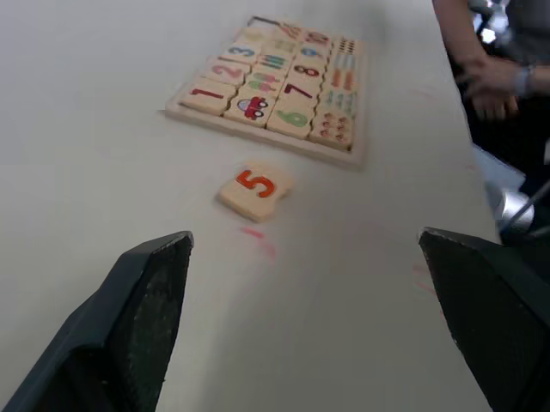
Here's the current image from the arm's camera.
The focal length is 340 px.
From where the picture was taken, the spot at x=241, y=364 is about 122 millimetres away.
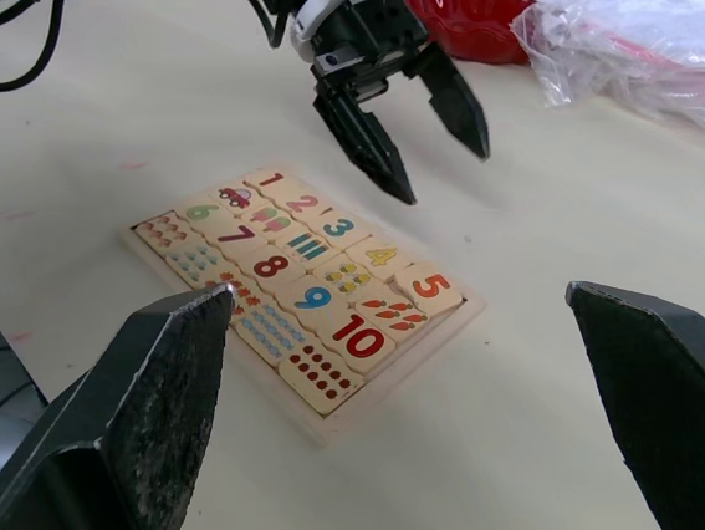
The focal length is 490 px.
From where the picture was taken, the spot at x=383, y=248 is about 310 millimetres away.
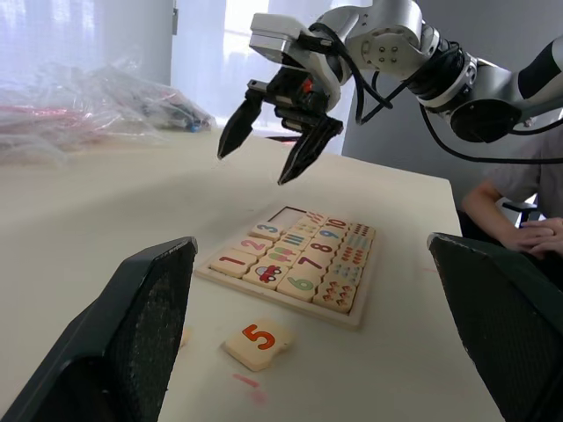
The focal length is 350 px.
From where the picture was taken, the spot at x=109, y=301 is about 63 millimetres away.
